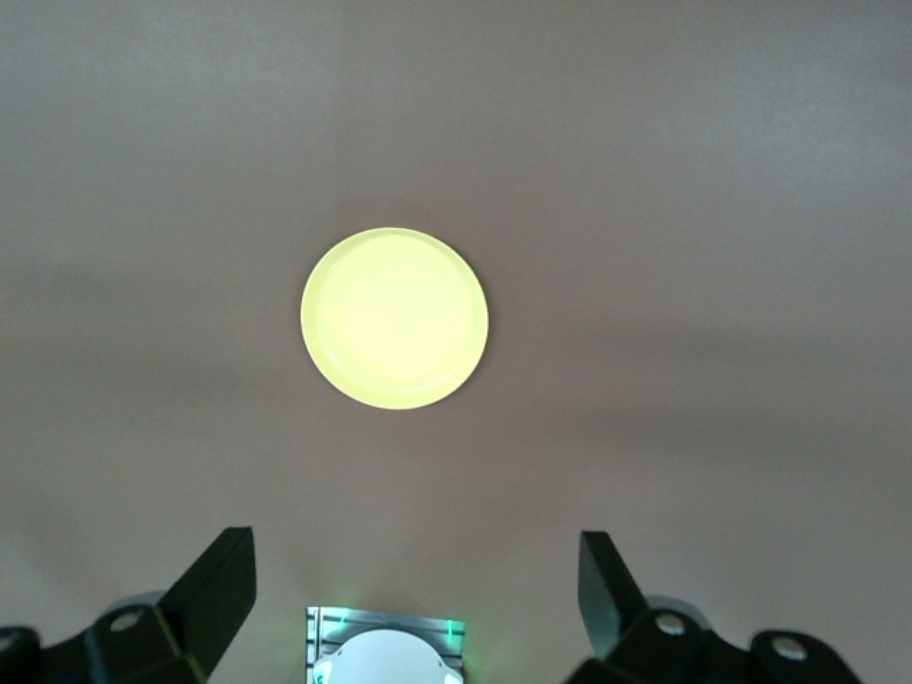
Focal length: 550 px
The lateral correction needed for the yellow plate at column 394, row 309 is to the left.
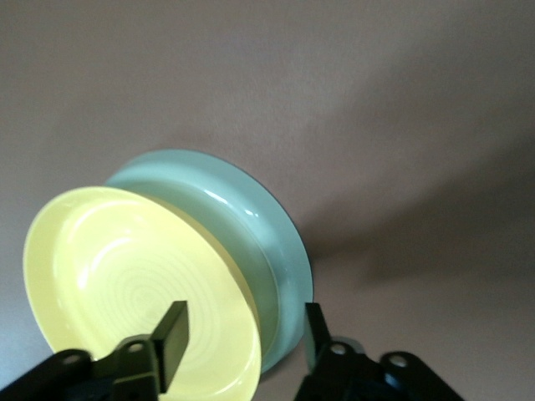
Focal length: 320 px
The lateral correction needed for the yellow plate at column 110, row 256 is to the left.
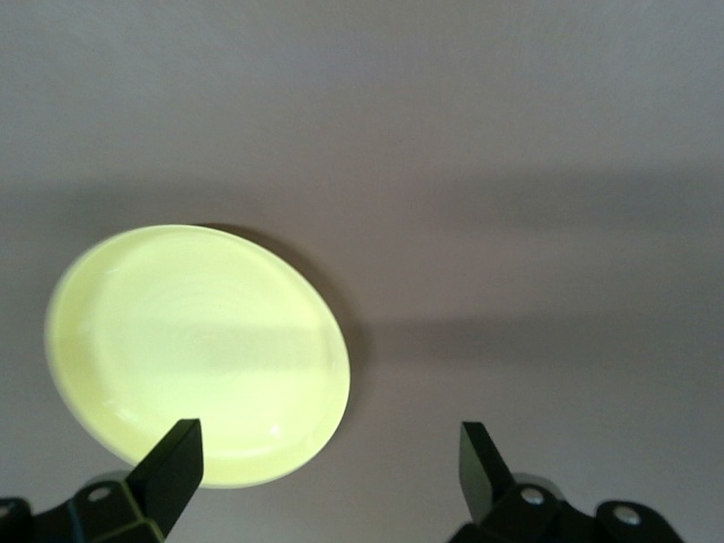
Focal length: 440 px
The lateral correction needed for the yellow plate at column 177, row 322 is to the left.
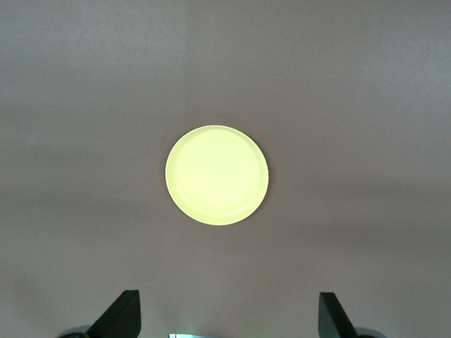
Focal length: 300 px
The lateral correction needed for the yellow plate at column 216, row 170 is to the left.
